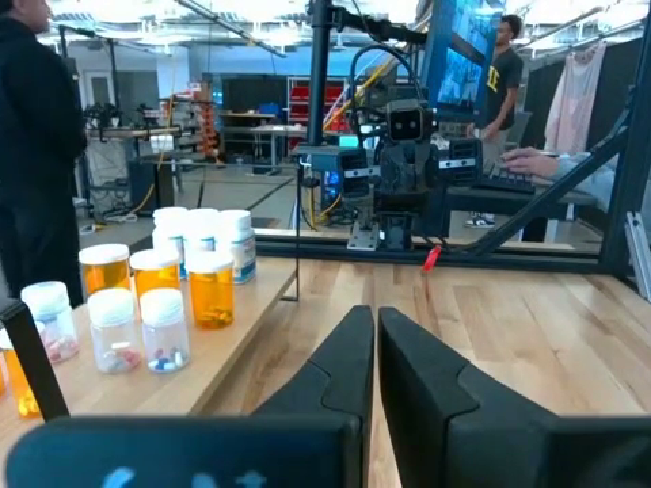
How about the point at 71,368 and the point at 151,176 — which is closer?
the point at 71,368

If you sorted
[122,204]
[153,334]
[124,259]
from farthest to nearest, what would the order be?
1. [122,204]
2. [124,259]
3. [153,334]

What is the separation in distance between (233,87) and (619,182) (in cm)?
413.4

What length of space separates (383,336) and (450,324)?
515 millimetres

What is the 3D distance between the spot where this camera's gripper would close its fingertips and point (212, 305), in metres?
0.355

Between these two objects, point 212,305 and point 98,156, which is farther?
point 98,156

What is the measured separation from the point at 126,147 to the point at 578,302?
3.669 m

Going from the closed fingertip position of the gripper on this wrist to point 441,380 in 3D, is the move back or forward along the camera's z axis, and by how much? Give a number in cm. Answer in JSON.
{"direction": "back", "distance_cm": 4.2}

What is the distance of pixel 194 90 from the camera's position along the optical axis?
13.790ft

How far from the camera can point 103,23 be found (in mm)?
3914

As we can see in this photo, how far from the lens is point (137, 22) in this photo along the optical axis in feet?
13.117

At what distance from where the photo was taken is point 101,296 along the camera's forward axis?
0.365 metres

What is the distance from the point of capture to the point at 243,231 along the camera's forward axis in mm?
553

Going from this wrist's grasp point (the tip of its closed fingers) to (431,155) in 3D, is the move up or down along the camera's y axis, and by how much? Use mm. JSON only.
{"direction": "up", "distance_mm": 132}

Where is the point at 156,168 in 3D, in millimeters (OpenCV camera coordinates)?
(-1340, -598, 3519)

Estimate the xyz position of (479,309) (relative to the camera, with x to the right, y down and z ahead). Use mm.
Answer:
(218, 93, 616)

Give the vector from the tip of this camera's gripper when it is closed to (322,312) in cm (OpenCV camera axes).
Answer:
(-1.7, 7.5, 49.8)

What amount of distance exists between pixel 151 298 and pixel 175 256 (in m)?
0.103

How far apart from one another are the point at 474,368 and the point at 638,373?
0.538 meters

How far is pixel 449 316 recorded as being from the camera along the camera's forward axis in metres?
0.594

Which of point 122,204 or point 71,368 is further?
point 122,204

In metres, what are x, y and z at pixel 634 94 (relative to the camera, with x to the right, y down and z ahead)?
(0.477, -0.232, 0.662)

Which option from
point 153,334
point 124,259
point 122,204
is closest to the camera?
point 153,334

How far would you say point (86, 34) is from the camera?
3.858 m

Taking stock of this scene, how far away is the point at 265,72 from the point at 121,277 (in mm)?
4275

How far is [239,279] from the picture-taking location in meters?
0.559

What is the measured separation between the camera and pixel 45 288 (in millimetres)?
380
